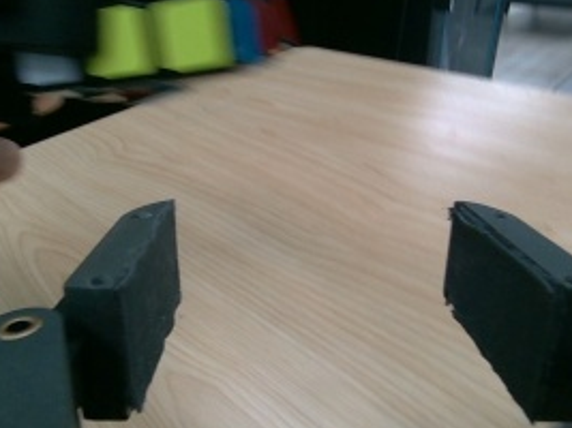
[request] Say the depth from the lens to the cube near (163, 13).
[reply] 10.4 centimetres
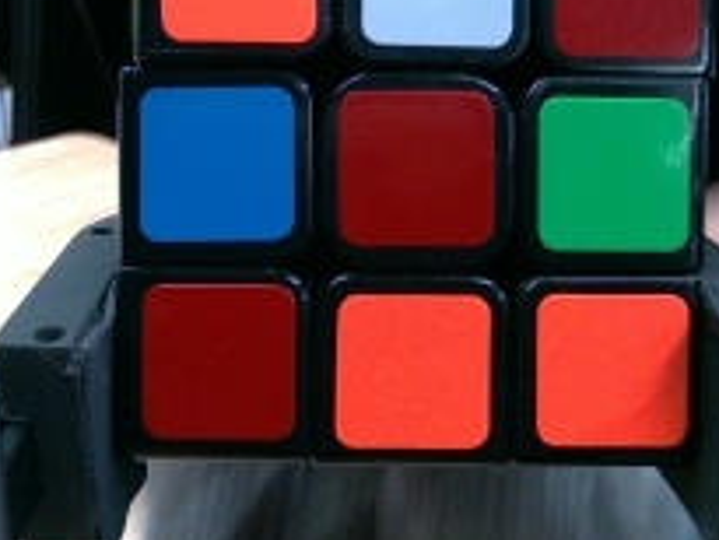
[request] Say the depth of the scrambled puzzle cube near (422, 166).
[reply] 8.3 centimetres
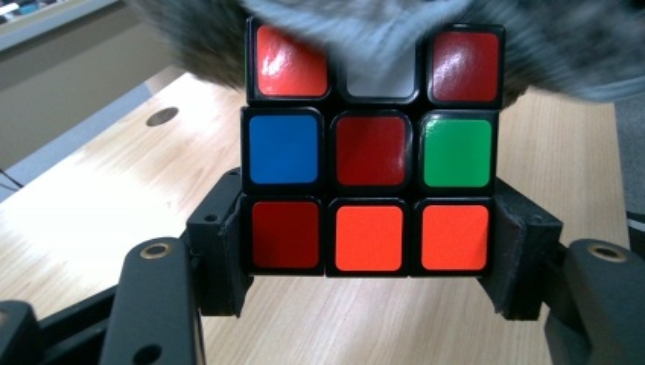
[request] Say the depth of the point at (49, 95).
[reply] 125.4 centimetres
